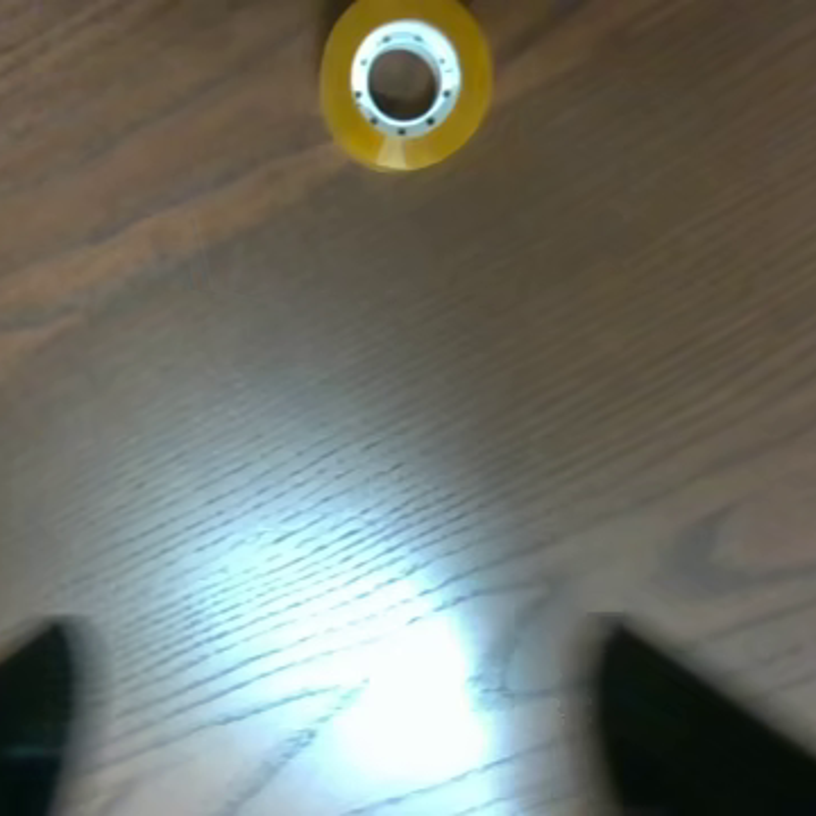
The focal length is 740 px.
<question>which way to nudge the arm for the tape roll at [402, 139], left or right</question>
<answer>Right.</answer>
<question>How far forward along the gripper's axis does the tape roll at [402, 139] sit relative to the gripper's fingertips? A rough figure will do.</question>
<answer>18cm.</answer>
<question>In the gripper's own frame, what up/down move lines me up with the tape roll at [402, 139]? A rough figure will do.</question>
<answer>5cm up.</answer>
